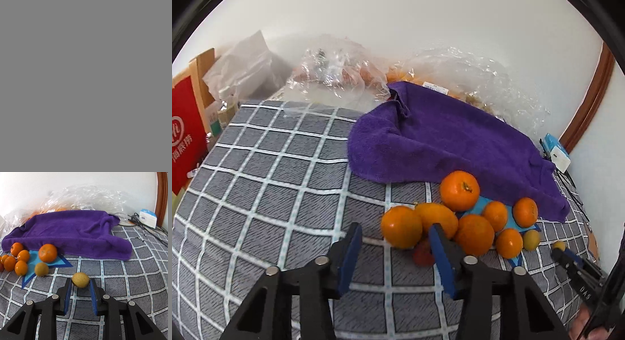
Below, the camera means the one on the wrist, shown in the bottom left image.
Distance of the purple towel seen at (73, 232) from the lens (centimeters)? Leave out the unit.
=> 23.1
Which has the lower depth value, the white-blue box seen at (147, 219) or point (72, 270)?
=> point (72, 270)
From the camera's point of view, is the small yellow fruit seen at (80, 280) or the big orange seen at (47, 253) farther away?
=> big orange
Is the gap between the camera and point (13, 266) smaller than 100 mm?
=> nope
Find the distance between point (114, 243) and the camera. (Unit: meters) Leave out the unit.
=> 0.150
